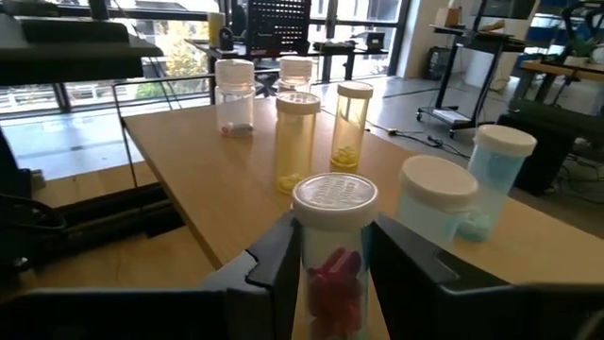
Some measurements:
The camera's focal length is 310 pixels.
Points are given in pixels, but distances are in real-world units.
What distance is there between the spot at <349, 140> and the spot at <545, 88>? 312.5 centimeters
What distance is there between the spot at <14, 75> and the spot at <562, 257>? 77.2 centimeters
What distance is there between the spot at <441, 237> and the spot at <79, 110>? 347.8 centimeters
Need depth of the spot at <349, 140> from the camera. 23.1 centimeters
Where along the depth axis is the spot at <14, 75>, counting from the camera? 52.6 centimeters
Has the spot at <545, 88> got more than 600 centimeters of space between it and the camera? No
